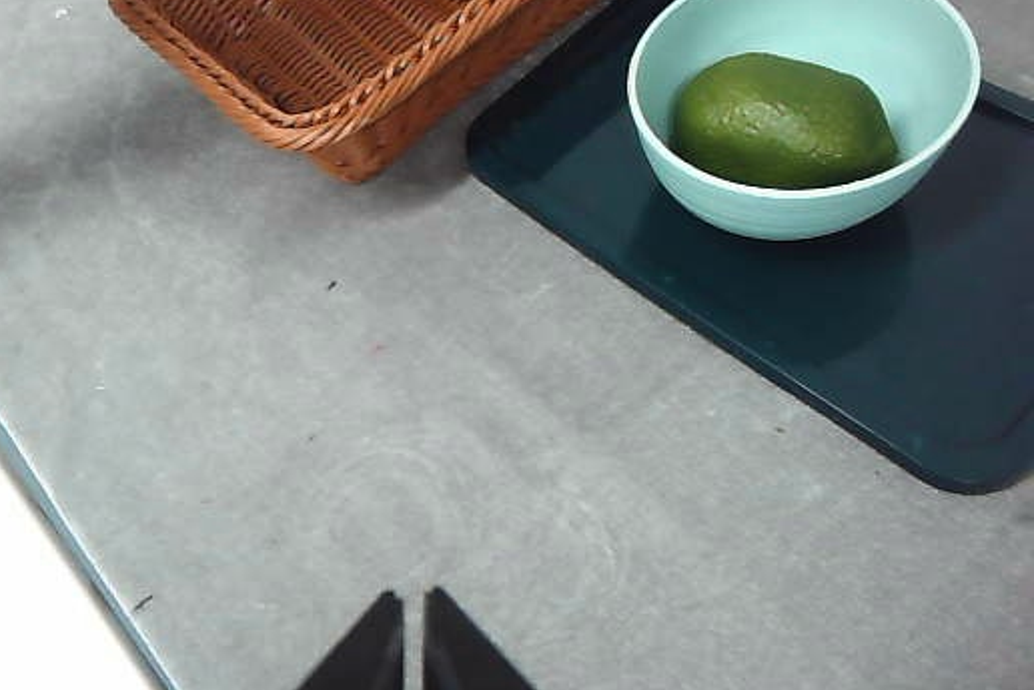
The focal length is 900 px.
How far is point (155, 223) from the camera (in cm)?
45.7
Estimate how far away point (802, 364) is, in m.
0.337
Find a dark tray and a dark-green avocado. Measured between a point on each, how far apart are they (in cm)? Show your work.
Dark tray: at (872, 343), depth ≈ 33.4 cm
Dark-green avocado: at (784, 119), depth ≈ 33.1 cm
Difference in the image plane ≈ 8.8 cm
Depth difference = 33.4 - 33.1 = 0.3 cm
Total distance = sqrt(difference in the image plane^2 + depth difference^2) = sqrt(8.8^2 + 0.3^2) = 8.8 cm
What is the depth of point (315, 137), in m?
0.372
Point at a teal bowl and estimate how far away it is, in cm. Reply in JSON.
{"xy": [936, 35], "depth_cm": 33.2}
